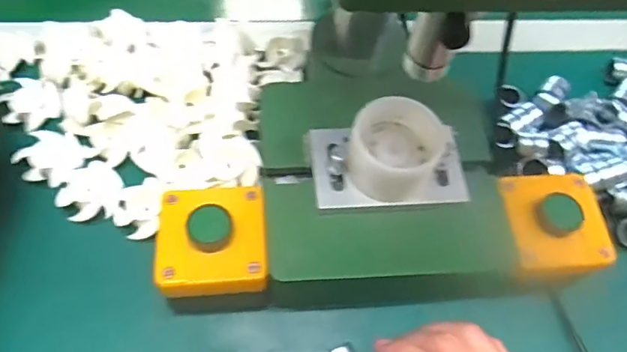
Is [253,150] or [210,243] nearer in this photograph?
[210,243]

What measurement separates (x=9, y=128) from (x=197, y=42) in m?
0.163

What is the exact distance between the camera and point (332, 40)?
407 mm

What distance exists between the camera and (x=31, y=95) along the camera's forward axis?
42.4 cm

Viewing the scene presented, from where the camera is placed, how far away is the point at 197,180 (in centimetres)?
37.9

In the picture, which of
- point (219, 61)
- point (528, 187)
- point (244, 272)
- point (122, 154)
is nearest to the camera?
point (244, 272)

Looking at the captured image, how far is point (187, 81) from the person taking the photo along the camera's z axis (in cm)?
42.6

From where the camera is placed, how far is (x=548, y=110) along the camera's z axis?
1.452ft

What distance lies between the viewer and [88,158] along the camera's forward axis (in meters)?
0.403

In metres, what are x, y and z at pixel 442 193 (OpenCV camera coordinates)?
(0.085, 0.012, 0.346)

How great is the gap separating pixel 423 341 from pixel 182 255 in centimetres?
15.5

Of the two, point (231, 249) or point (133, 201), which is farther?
point (133, 201)

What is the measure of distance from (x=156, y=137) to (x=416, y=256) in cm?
21.2

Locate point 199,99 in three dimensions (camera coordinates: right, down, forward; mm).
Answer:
(-89, -60, 410)

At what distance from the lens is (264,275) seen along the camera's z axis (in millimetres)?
322

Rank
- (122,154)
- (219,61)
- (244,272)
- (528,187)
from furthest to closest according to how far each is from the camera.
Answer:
(219,61) → (122,154) → (528,187) → (244,272)

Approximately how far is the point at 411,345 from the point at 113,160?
0.255 m

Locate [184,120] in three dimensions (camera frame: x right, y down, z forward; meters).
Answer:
(-0.100, -0.043, 0.407)

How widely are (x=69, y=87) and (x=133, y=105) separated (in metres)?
0.051

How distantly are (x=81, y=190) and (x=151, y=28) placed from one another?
169 mm

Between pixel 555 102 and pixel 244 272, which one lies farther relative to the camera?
pixel 555 102

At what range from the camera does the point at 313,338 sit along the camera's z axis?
0.366 m

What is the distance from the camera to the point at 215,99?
0.423 meters
